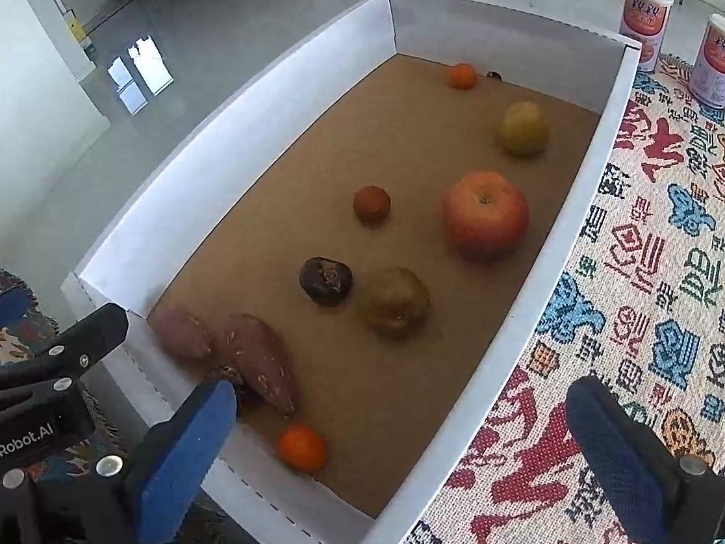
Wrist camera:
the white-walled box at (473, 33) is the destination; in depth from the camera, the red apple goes farther
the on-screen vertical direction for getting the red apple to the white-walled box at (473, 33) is up
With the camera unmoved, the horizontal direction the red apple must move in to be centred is left.
